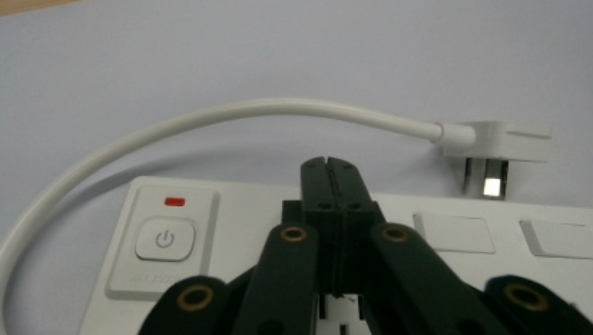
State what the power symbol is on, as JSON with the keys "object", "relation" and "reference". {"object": "power symbol", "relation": "on", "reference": "square button"}
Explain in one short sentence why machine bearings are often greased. Grease reduces friction and wear between the moving parts.
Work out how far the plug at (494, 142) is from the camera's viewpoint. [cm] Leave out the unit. 13.2
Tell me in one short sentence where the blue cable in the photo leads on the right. The cable is white, not blue, and it leads to a plug on the right.
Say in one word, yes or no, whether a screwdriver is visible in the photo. No
